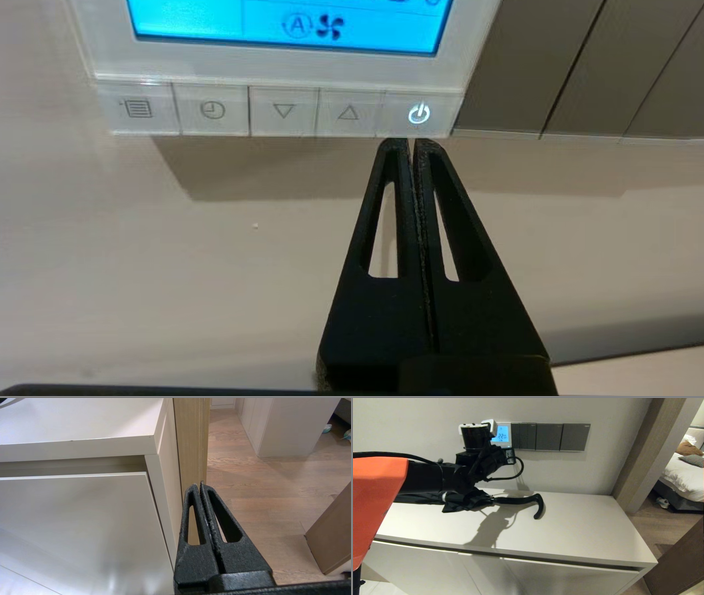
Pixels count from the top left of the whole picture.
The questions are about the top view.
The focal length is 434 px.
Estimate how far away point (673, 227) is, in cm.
22.1
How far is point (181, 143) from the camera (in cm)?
12.8
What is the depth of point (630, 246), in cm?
22.6
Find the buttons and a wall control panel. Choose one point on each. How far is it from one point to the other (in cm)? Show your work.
Buttons: at (282, 112), depth: about 10.7 cm
Wall control panel: at (282, 66), depth: about 10.0 cm
Gap across the image: about 1.0 cm
Depth gap = 10.7 - 10.0 = 0.7 cm
Distance = sqrt(gap across the image^2 + depth gap^2) = sqrt(1.0^2 + 0.7^2) = 1.2 cm
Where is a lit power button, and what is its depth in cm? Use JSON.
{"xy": [418, 114], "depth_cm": 11.6}
